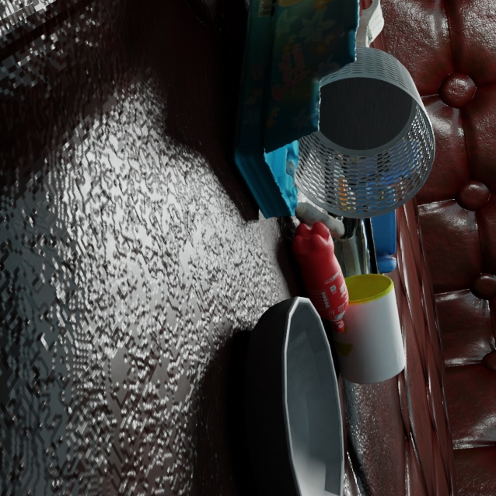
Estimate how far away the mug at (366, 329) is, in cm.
84.2
